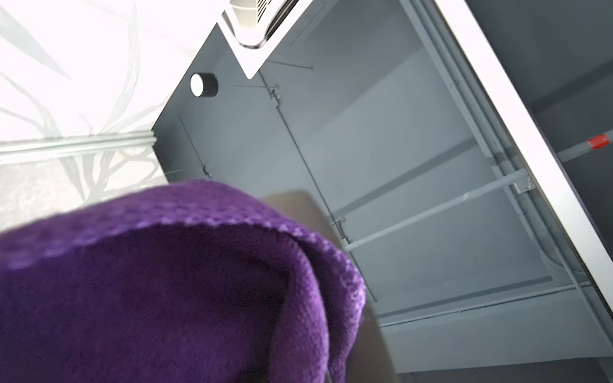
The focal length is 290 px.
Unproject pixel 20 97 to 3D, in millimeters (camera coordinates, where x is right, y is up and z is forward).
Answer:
(-528, 162, 524)

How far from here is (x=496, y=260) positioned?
76.72 inches

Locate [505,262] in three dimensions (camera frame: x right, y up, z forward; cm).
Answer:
(126.2, -42.7, 191.4)

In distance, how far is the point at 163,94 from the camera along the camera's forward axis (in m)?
0.731

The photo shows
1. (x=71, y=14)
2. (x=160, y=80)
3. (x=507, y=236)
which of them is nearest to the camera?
(x=71, y=14)

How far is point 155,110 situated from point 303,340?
0.842 meters

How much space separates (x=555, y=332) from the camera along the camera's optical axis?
1.613m

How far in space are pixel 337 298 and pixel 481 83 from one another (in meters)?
1.508

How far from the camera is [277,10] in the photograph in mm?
1863

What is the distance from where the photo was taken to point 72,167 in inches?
27.03

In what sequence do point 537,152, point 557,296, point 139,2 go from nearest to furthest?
point 139,2 < point 537,152 < point 557,296

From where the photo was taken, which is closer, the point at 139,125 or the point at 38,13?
the point at 38,13

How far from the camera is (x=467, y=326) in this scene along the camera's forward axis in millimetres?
1893

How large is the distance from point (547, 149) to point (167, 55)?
1.401 metres

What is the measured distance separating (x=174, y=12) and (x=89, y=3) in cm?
13.6

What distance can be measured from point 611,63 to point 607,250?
1.140m

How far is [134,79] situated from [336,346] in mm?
723

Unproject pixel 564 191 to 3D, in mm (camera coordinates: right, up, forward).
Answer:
(1027, -3, 1221)

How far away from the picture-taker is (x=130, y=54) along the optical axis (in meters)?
0.572

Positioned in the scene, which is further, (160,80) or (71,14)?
(160,80)

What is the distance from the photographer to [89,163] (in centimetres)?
71.9

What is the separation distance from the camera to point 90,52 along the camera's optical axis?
0.523 m

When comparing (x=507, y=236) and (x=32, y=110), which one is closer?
(x=32, y=110)
